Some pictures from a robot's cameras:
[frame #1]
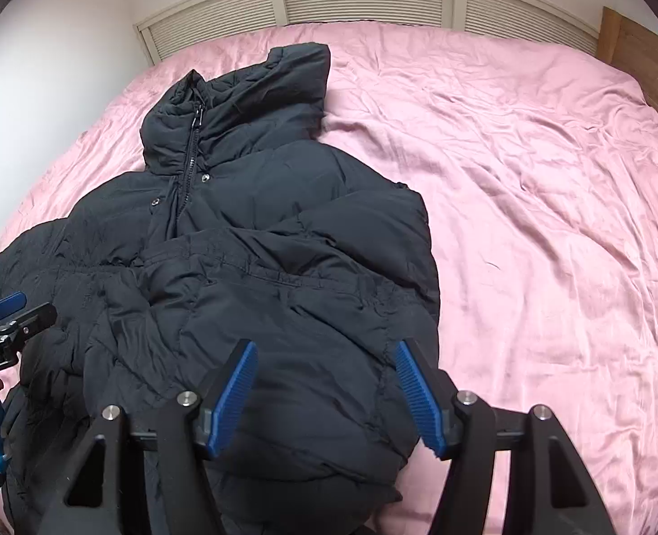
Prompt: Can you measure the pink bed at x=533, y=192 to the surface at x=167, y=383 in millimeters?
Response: 412 mm

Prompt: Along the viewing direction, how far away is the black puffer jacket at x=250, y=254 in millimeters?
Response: 188 mm

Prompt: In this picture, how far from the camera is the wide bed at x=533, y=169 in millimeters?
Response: 284 mm

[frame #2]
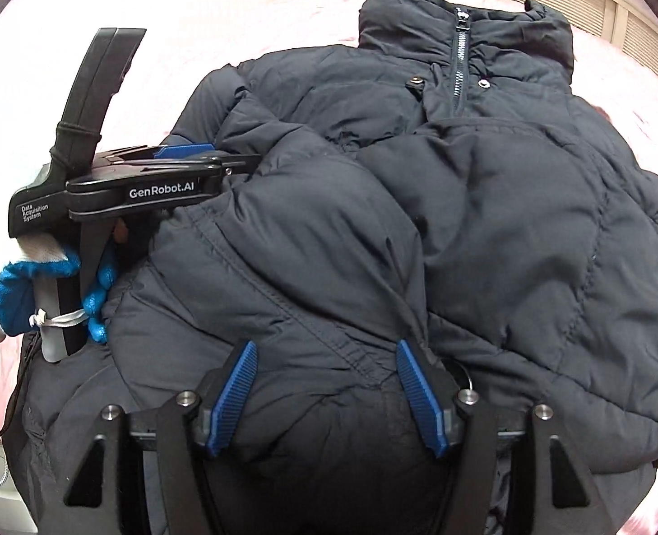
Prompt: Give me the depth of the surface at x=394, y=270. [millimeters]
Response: 106 mm

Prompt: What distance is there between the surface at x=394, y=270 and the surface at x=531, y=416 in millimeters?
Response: 74 mm

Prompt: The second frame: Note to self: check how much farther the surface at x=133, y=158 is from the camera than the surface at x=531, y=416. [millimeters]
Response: 102 mm

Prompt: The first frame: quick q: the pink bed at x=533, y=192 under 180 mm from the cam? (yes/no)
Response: no

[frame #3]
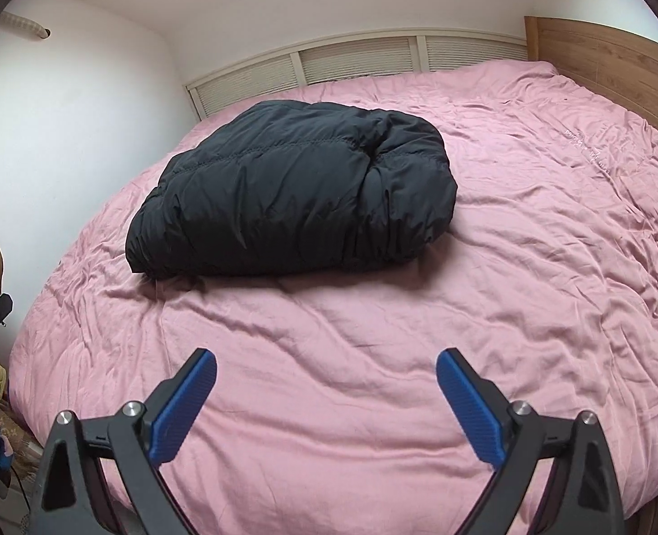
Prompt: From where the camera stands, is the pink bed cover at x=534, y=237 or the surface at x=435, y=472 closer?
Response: the surface at x=435, y=472

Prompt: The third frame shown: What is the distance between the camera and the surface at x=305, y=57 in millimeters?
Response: 1217 mm

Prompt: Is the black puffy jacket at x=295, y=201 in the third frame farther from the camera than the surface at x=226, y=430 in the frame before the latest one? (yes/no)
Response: yes

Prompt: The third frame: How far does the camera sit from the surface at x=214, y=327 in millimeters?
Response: 337 mm

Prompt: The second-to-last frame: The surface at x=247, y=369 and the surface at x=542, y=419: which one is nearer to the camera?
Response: the surface at x=542, y=419

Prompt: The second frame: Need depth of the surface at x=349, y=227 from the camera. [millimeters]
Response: 106 mm

